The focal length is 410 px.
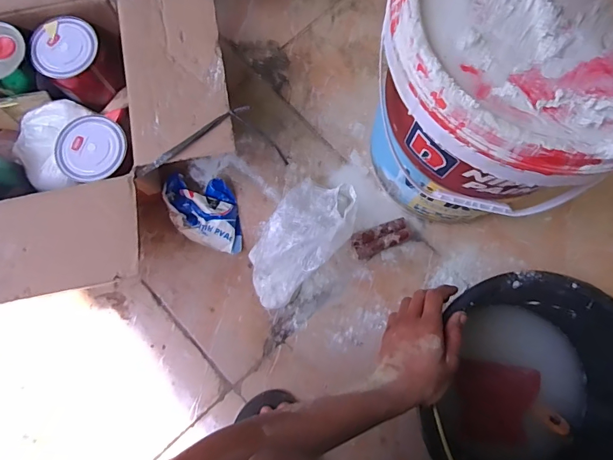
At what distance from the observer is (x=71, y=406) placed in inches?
26.55

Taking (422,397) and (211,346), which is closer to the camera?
(422,397)

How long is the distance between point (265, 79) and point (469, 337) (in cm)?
56.5

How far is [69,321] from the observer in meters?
0.69

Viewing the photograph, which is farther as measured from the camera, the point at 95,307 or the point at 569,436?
the point at 95,307

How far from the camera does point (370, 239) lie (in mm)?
670

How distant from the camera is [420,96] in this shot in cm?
38.3

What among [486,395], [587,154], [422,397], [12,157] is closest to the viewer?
[587,154]

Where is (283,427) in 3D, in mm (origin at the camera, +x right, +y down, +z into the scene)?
(-23, 201, 414)

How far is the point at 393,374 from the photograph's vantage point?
47.4cm

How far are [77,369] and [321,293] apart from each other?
424 millimetres

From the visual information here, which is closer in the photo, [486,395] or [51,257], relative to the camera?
[51,257]

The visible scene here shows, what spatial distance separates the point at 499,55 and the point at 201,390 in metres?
0.62

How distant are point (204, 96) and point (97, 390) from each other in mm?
508

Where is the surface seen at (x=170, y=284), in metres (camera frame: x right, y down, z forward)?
(-0.232, 0.093, 0.696)

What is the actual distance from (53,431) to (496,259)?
2.584ft

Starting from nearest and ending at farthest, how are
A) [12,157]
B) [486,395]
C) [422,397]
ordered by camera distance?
[422,397] → [486,395] → [12,157]

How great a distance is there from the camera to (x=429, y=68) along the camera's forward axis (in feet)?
1.19

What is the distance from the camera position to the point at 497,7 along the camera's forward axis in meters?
0.39

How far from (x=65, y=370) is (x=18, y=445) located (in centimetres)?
13.3

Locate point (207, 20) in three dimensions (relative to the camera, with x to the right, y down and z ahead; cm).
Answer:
(-14.8, -31.1, 60.8)

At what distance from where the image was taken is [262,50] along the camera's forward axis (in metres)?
0.78

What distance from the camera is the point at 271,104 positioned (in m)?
0.76
